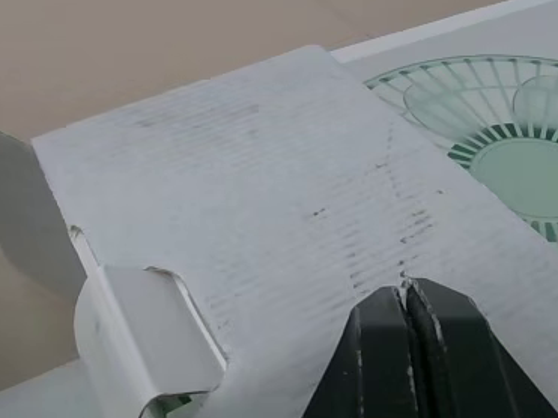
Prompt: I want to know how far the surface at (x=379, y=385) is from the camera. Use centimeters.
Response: 6.8 cm

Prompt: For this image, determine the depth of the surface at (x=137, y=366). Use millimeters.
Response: 98 mm

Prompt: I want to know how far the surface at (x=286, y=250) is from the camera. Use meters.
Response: 0.118 m

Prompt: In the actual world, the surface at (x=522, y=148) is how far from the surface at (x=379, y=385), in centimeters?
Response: 9.8 cm

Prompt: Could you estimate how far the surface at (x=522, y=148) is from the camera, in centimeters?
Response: 14.4 cm

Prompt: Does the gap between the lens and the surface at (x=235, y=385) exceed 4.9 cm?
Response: Yes

